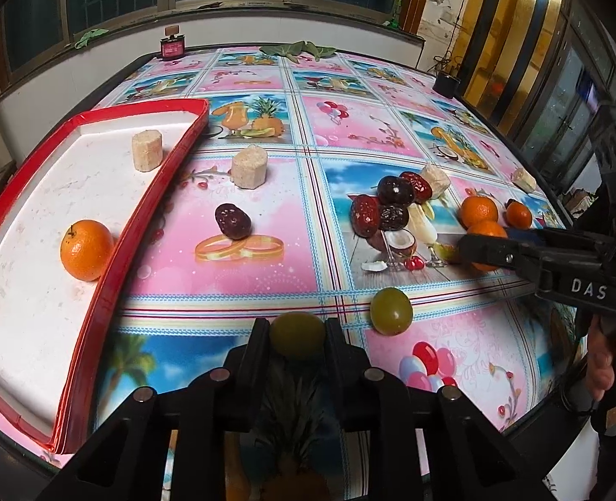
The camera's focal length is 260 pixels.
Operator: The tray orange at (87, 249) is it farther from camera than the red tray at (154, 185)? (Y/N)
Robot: N
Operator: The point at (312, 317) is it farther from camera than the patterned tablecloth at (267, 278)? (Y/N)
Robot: N
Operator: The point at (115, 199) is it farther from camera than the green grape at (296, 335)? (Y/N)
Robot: Y
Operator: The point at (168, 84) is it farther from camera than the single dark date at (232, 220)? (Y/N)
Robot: Y
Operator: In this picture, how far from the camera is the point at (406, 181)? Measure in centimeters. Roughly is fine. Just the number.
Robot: 19
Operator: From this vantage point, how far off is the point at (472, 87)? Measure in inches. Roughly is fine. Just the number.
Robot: 42
